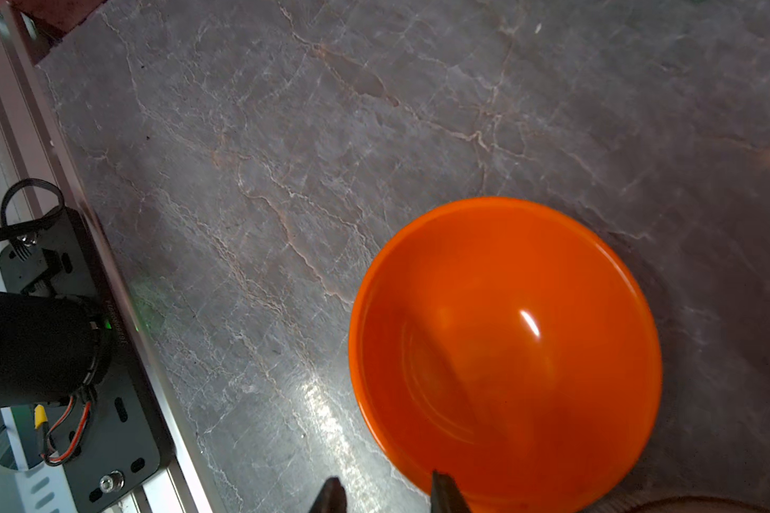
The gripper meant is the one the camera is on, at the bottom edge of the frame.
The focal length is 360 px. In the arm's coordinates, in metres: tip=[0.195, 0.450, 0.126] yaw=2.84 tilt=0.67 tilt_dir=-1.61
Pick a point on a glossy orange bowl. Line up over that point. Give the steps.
Glossy orange bowl: at (507, 346)
Spot straight below the gripper: (405, 463)
Gap right in the image ≈ 0.043 m
Gap up in the image ≈ 0.042 m
Image right, in the arm's axes = (cos(yaw), sin(yaw)) = (cos(2.84), sin(2.84)) = (-0.955, 0.297)
Image up, in the arm's axes = (-sin(yaw), cos(yaw)) = (-0.297, -0.955)
Move = gap right * image right + gap up * image up = 0.043 * (-0.955, 0.297) + 0.042 * (-0.297, -0.955) = (-0.054, -0.027) m
Target = tip + move = (0.195, 0.450) + (-0.054, -0.027) = (0.141, 0.423) m
Length of the move = sqrt((-0.054)^2 + (-0.027)^2) = 0.060 m
Lined up to begin with (within 0.02 m)? 0.060 >= 0.02, so no
